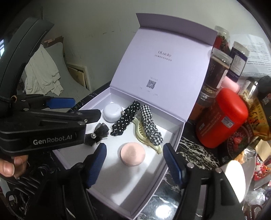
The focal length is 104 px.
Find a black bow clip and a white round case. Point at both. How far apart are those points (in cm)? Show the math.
Black bow clip: at (100, 132), depth ≈ 20.7 cm
White round case: at (113, 112), depth ≈ 24.6 cm
Offset in the image plane ≈ 4.6 cm
Depth offset = 24.6 - 20.7 = 3.9 cm
Straight-line distance = sqrt(offset in the image plane^2 + depth offset^2) = sqrt(4.6^2 + 3.9^2) = 6.0 cm
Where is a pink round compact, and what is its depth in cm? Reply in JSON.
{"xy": [133, 154], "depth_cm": 19.8}
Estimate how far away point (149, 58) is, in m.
0.23
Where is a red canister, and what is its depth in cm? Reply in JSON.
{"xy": [222, 118], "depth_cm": 16.7}
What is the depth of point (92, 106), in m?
0.25
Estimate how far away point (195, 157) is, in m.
0.22
